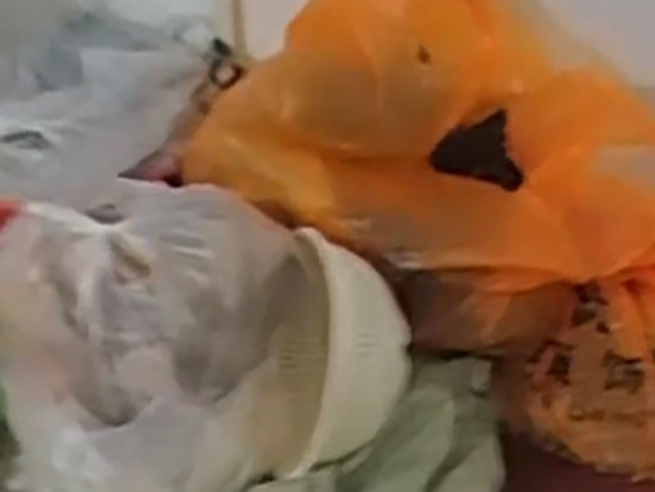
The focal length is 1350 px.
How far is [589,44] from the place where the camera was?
1.399m

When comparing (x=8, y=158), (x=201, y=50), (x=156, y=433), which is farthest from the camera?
(x=201, y=50)

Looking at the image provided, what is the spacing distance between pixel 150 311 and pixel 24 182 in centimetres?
25.5

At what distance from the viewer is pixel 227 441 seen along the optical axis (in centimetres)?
120.3

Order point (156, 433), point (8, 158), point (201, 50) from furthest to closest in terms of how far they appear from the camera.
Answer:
1. point (201, 50)
2. point (8, 158)
3. point (156, 433)

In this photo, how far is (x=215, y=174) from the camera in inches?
51.29

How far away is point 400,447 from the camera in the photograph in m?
1.227

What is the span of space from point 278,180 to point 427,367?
232 millimetres

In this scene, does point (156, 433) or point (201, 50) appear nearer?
point (156, 433)

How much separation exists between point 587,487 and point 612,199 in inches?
11.42

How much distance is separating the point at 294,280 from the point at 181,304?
128mm

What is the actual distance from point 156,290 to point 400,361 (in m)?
0.249

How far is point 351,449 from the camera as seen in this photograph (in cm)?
121.0

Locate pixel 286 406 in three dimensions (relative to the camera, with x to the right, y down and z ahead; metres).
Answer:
(-0.038, 0.147, 1.241)

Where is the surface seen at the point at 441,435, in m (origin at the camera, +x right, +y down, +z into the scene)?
(0.107, 0.178, 1.260)

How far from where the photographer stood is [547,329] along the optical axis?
4.499 feet

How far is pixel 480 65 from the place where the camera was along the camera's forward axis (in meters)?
1.324

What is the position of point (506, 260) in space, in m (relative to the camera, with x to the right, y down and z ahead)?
(0.174, 0.014, 1.302)

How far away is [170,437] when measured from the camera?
1176mm

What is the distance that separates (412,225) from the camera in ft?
4.143

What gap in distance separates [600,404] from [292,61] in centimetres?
46.4

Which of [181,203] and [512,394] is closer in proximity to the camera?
[181,203]

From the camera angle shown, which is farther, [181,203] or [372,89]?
[372,89]
